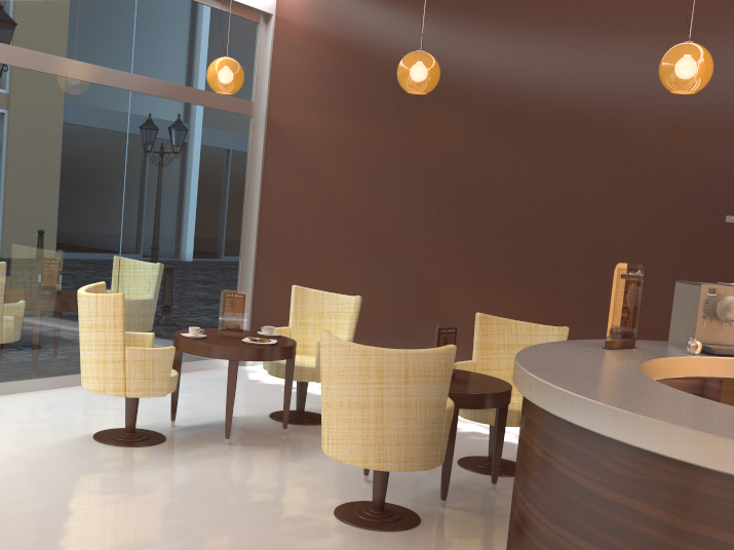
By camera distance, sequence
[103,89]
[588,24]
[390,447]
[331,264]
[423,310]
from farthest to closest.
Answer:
1. [331,264]
2. [423,310]
3. [103,89]
4. [588,24]
5. [390,447]

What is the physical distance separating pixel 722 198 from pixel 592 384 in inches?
133

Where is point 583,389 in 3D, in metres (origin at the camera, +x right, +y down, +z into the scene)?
(0.75, 0.40, 3.14)

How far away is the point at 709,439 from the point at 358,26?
6.56 metres

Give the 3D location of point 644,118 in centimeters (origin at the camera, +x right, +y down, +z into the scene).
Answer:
(200, -113, 665)

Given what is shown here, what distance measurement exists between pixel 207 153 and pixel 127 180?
1000 millimetres

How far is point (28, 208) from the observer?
702cm

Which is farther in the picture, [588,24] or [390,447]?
[588,24]

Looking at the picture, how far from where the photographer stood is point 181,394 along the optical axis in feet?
25.0

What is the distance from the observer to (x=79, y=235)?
744 cm

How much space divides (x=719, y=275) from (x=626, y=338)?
6.55 feet

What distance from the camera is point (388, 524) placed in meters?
4.80

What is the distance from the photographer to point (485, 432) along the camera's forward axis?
23.8 feet

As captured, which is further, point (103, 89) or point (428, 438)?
point (103, 89)

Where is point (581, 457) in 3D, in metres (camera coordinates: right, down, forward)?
(0.72, 0.62, 3.06)

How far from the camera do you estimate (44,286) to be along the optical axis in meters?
7.21

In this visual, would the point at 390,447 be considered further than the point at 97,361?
No

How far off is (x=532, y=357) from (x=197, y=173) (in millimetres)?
5334

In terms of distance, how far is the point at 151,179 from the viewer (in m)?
8.02

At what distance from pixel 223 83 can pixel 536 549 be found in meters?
4.94

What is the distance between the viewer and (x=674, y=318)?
4.79 m

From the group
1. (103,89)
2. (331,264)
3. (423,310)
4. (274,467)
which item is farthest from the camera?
(331,264)

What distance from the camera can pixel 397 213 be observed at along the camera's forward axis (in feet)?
26.9
